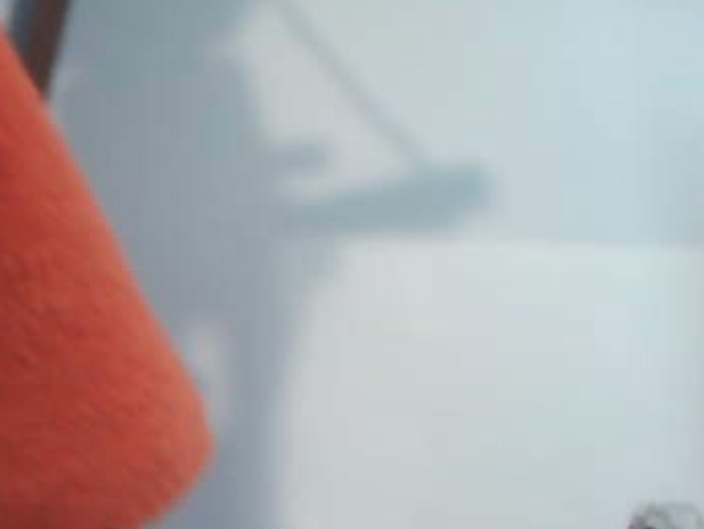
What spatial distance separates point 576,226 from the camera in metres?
0.325

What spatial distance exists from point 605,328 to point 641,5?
0.155m

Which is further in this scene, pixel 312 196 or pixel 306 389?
pixel 312 196

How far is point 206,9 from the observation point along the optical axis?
0.383 metres

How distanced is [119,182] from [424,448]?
14.5cm

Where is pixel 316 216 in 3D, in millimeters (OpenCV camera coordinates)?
(-13, -17, 332)

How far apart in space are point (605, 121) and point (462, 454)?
143 millimetres

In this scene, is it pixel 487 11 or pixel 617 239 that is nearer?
pixel 617 239

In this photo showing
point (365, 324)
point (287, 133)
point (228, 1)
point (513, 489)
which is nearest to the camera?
point (513, 489)

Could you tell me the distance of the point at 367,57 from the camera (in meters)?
0.367

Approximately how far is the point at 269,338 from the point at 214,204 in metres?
0.057

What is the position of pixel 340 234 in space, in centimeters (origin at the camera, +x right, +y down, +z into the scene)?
(-0.4, -1.0, 32.7)

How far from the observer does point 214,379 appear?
11.97 inches

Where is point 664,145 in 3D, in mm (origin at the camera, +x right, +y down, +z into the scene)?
(119, -45, 342)

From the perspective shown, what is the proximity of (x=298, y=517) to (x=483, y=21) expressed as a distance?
0.209m

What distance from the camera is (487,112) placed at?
0.351m

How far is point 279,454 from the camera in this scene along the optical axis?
0.291 m

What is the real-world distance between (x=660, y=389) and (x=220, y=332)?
144mm

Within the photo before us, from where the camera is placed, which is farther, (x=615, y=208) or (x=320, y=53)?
(x=320, y=53)

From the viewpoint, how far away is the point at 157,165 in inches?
13.57

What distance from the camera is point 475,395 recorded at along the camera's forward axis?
0.974 ft

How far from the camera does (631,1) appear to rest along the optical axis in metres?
0.379

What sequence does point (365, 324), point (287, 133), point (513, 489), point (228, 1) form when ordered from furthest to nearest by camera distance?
point (228, 1)
point (287, 133)
point (365, 324)
point (513, 489)
